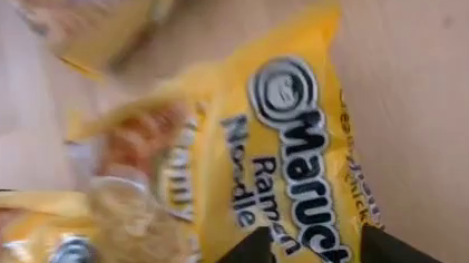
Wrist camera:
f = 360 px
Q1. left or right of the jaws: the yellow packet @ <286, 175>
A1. Left.

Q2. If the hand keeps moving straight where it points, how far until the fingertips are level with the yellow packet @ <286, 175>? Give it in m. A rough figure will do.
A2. Around 0.02 m.

